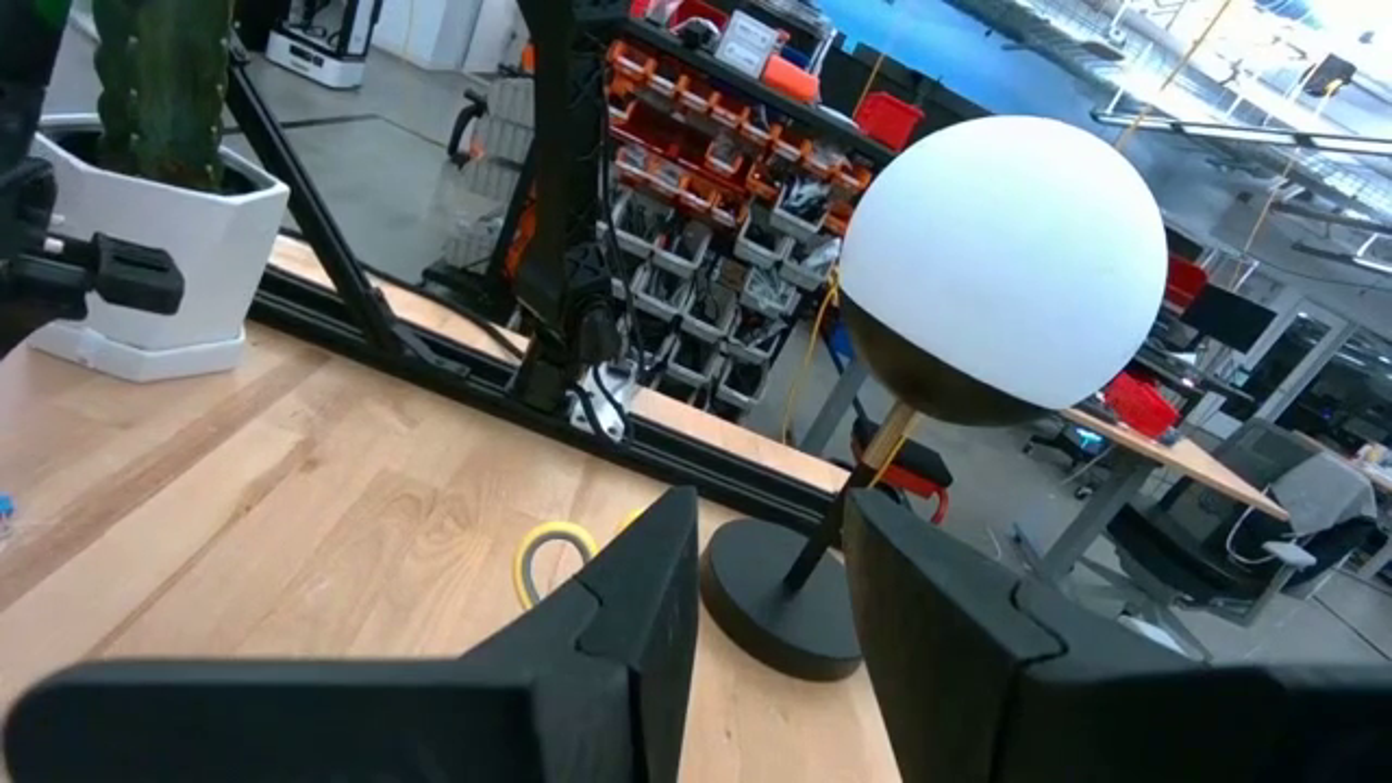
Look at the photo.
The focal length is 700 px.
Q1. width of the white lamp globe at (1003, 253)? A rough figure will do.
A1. About 18 centimeters across.

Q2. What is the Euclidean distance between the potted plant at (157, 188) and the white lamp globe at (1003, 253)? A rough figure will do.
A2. About 50 centimeters.

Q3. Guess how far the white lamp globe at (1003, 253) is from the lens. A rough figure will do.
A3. Roughly 40 centimeters.

